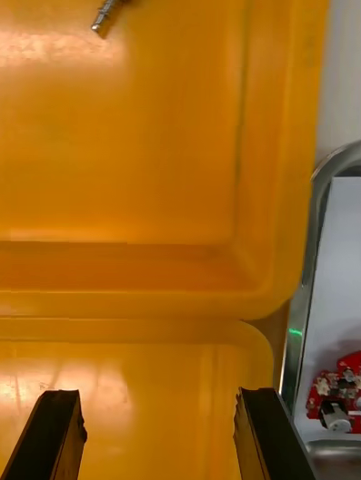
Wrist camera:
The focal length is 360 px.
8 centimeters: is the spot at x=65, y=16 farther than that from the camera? yes
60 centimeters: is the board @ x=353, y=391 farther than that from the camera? no
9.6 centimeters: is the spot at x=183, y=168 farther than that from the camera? yes
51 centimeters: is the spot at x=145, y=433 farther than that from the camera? no
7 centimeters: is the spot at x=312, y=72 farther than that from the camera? yes
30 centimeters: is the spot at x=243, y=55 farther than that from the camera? no
